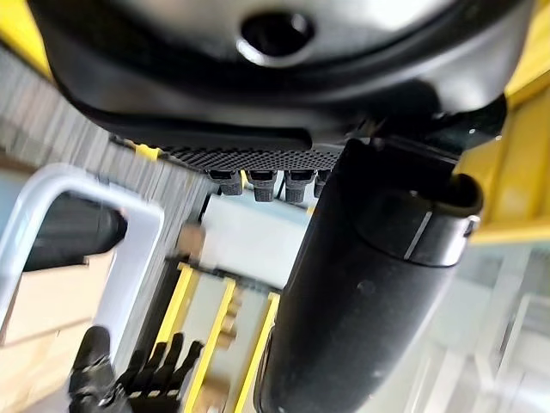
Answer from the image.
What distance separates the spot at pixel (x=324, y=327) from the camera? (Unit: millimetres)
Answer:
Somewhere near 65 mm.
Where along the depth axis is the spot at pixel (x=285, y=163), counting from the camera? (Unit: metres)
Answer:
Its depth is about 0.097 m.
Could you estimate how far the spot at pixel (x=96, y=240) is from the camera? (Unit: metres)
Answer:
Around 0.585 m.
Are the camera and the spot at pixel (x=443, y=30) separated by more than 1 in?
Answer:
yep
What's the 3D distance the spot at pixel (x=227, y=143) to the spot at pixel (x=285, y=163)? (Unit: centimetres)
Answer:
About 4.0 cm apart.
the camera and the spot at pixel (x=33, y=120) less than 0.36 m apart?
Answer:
nope
